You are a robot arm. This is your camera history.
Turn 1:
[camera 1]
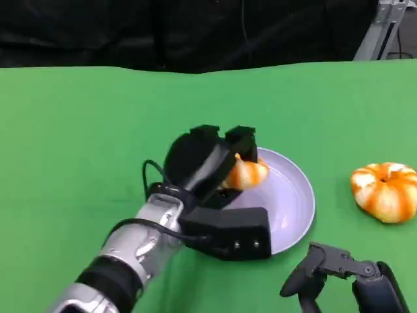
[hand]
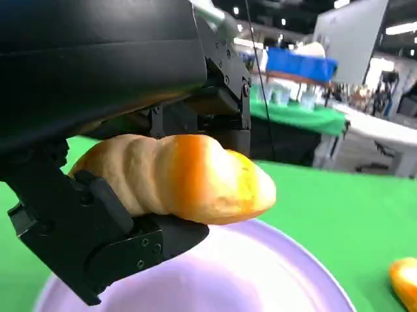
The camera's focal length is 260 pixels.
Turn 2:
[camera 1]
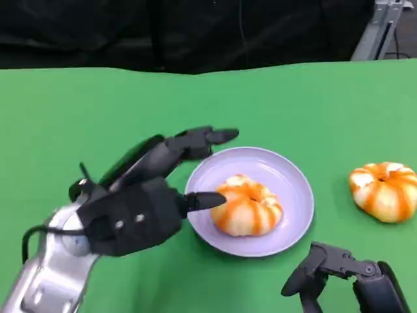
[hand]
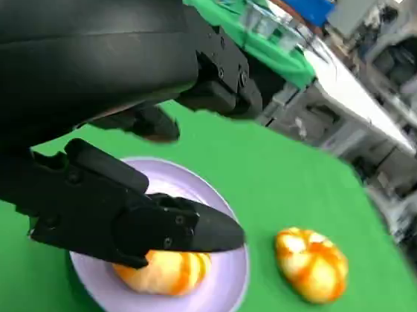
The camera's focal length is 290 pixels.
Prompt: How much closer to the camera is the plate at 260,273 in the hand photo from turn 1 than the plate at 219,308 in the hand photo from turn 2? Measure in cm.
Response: 6.8 centimeters

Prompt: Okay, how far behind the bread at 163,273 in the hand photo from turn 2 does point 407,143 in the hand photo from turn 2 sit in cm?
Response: 91.5 centimeters

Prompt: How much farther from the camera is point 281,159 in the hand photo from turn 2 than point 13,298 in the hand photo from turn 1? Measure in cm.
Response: 43.4 centimeters

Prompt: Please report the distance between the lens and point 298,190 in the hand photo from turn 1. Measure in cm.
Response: 40.8 centimeters

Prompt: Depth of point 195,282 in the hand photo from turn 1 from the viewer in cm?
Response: 19.2 centimeters

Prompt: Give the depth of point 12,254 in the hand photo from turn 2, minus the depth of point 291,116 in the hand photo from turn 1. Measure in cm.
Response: -59.3 centimeters

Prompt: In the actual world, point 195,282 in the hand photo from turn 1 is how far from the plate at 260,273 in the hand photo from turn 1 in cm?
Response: 5.5 centimeters

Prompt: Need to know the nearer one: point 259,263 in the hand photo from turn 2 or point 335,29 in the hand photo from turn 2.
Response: point 259,263 in the hand photo from turn 2

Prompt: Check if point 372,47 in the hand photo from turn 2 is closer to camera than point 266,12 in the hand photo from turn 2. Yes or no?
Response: no

